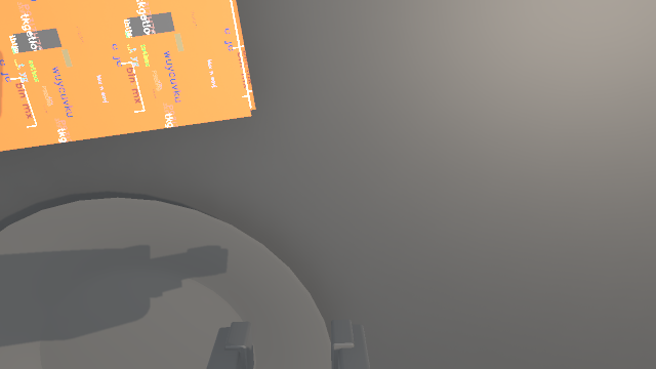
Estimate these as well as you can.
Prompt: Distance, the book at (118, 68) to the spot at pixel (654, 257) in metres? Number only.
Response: 0.331

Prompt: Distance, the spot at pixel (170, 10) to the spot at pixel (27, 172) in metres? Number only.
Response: 0.128

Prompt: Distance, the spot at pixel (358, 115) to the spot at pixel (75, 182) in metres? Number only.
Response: 0.164

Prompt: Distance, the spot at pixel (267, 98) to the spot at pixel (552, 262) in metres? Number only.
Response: 0.203

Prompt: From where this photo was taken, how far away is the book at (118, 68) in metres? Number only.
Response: 0.223

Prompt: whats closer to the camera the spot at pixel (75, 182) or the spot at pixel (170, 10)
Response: spot at pixel (170, 10)

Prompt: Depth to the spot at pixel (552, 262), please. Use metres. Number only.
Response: 0.291

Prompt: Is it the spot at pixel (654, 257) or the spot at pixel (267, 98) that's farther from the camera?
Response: spot at pixel (654, 257)

